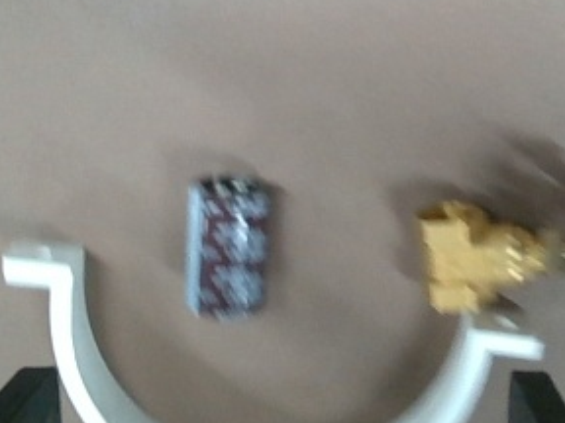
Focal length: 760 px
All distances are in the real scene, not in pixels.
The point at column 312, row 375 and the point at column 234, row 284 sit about 6.2 cm from each other.
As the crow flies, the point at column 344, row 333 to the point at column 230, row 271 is 6.1 cm.
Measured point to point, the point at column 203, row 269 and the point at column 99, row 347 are 7.1 cm apart.
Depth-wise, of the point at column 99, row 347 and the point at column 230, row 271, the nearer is the point at column 230, row 271.
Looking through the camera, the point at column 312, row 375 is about 31.4 cm away.
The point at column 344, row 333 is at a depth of 30.7 cm.
